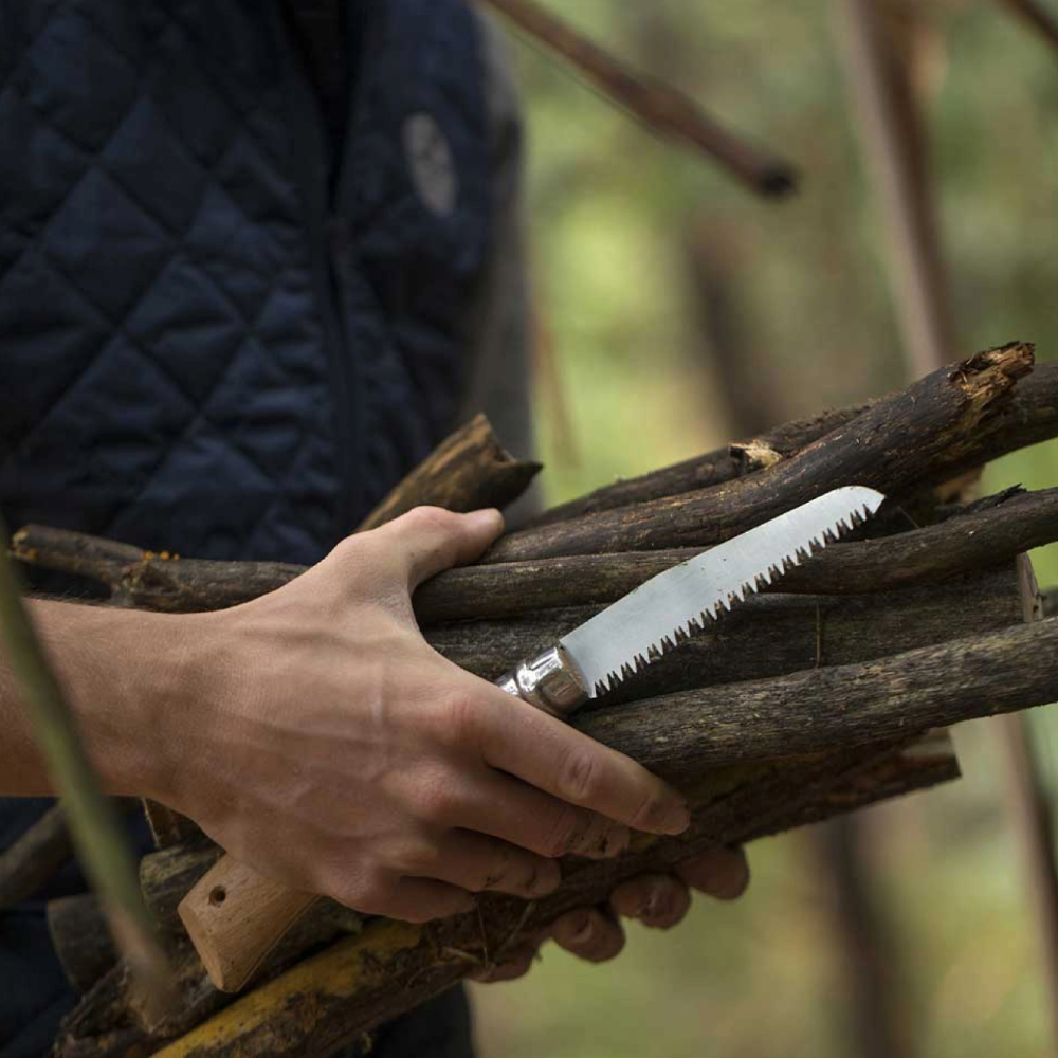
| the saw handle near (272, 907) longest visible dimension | 159 mm |
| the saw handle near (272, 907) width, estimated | 32 mm |
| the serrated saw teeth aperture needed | 21 mm |
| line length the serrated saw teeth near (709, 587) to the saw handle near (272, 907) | 184 mm |
